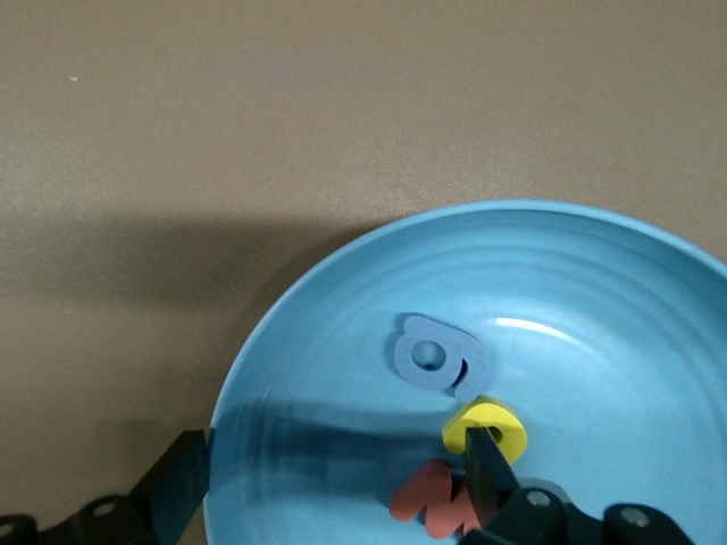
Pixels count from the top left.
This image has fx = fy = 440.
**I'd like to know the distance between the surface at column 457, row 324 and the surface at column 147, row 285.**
113 millimetres.

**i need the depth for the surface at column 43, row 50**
153 millimetres.

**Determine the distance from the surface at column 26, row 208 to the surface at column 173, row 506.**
117 millimetres.

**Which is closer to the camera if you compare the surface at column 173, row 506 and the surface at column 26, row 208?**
The surface at column 173, row 506.

